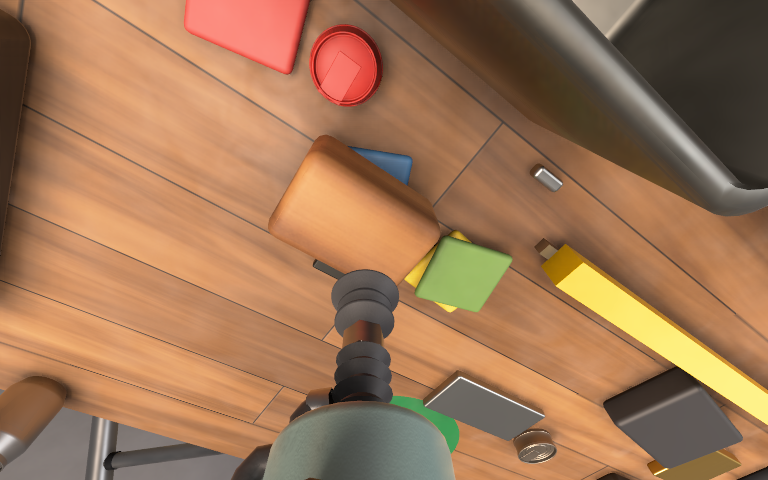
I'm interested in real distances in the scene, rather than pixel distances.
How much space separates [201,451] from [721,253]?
955 mm

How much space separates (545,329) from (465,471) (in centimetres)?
26.6

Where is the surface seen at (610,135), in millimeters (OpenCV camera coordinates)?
(69, -32, 101)

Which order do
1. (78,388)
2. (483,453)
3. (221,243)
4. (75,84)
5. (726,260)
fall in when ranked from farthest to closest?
1. (483,453)
2. (78,388)
3. (726,260)
4. (221,243)
5. (75,84)

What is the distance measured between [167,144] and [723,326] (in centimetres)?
50.0

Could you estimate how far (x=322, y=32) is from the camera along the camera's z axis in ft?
0.595

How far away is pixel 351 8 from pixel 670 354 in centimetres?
36.1

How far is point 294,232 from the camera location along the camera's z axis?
0.189 meters

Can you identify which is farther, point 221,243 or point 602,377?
point 602,377

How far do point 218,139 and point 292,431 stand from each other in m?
0.205

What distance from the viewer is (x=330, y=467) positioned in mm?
56

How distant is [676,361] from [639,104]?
31.8cm

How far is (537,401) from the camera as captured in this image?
1.224 ft

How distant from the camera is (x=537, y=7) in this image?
0.228 feet

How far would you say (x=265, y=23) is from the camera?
0.590 feet

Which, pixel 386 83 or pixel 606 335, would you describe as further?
pixel 606 335

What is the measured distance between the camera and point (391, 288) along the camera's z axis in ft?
0.390

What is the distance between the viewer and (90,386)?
0.339 m

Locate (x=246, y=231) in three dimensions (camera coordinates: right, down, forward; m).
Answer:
(-0.104, -0.006, 0.253)

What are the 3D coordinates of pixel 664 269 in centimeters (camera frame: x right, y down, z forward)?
(23.8, 2.5, 28.3)

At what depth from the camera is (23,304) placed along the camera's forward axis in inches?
11.15

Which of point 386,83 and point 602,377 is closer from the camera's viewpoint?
point 386,83

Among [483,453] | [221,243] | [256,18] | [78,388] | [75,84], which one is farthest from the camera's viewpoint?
[483,453]
